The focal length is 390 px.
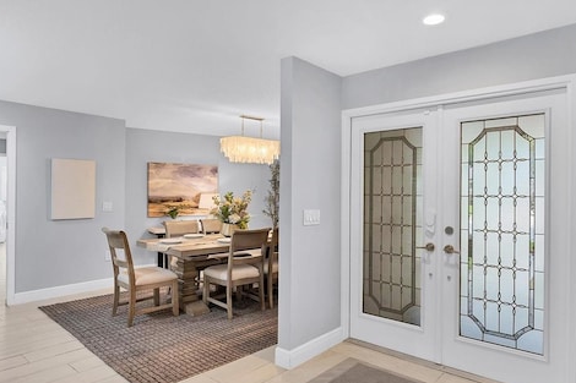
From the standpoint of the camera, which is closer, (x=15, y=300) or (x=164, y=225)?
(x=15, y=300)

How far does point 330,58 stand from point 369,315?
7.34ft

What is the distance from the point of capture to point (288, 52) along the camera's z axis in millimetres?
2993

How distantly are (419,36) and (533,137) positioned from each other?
1.04m

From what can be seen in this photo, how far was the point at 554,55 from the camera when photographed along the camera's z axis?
8.08ft

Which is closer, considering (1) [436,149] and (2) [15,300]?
(1) [436,149]

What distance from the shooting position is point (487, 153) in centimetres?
279

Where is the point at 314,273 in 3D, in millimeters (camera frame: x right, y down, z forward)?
(227, 695, 3288)

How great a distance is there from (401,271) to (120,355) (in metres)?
2.45

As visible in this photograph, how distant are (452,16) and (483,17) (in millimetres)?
191

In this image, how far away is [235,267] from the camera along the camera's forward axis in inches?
174

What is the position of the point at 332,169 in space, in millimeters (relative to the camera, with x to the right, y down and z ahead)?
(406, -198, 3489)

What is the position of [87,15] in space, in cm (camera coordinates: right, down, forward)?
(-122, -108, 242)

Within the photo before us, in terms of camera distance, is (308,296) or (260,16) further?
(308,296)

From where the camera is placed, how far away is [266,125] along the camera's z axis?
20.0 ft

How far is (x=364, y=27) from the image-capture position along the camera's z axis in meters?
2.53

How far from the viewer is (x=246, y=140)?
17.3 ft

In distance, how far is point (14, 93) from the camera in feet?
14.3

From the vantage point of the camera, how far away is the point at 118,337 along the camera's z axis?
3.70 metres

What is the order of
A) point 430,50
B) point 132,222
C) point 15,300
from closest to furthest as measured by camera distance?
1. point 430,50
2. point 15,300
3. point 132,222

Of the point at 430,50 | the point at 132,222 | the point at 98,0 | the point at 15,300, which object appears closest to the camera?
the point at 98,0

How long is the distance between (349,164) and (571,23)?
1.86 meters

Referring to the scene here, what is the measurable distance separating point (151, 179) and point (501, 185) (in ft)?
18.4
